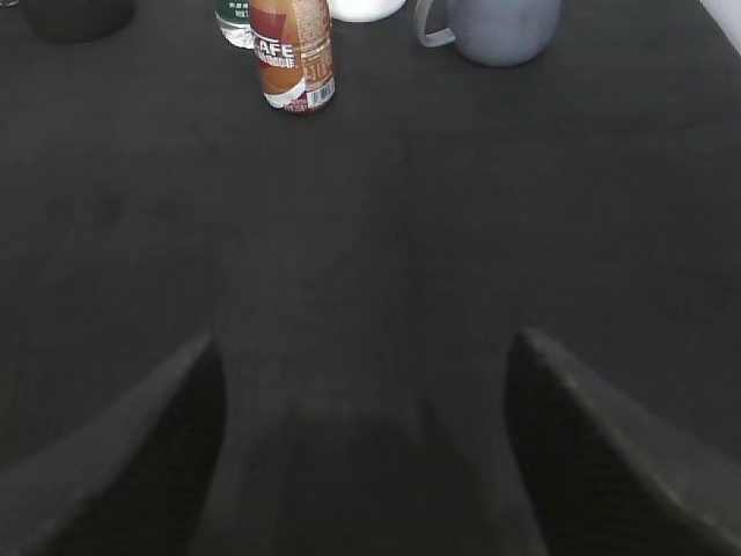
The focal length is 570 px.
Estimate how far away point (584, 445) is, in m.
0.08
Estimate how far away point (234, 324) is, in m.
0.28
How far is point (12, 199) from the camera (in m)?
0.34
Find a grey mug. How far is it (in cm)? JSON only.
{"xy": [492, 31], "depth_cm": 38.3}
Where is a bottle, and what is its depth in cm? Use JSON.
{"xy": [292, 29], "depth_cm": 32.8}
